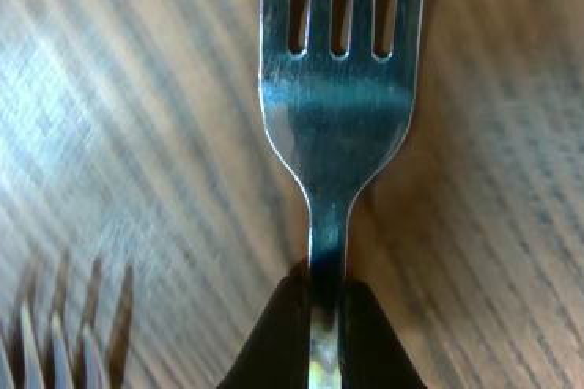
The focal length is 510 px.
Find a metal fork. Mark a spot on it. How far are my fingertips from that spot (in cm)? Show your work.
Where the fingertips would meet: pixel (323, 300), depth ≈ 9.5 cm
Metal fork: pixel (336, 96), depth ≈ 8.1 cm
Ahead = object depth − fingertip depth = 8.1 − 9.5 = -1.4 cm
Right of the fingertips ≈ 0.2 cm
Down from the fingertips ≈ -3.7 cm
Total distance = √(ahead² + right² + down²) = √((-1.4)² + 0.2² + (-3.7)²) = 4.0 cm
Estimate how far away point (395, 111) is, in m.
0.08
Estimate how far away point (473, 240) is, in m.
0.09
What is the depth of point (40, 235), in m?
0.09
